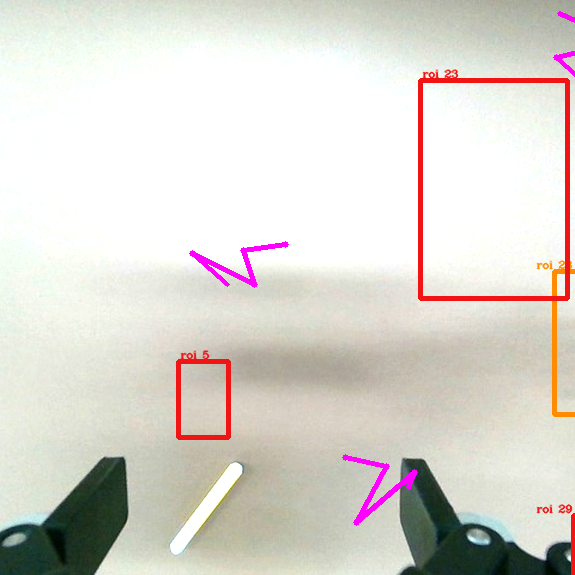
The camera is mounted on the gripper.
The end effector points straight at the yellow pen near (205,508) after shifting 9.1 cm left and 21.4 cm down.
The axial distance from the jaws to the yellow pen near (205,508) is 34.3 cm.
